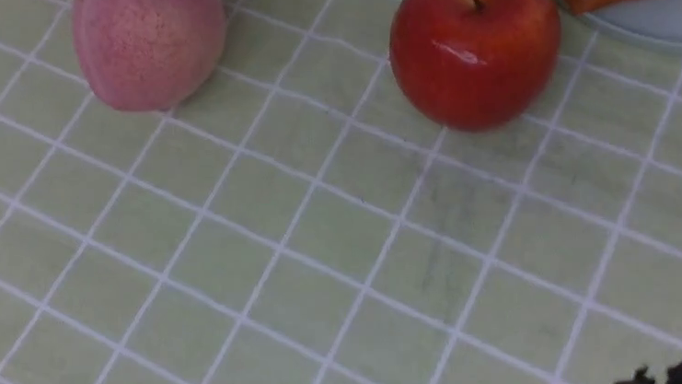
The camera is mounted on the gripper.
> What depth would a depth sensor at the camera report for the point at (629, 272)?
15.4 inches
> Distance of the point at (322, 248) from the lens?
16.4 inches
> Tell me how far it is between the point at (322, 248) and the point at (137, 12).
5.7 inches
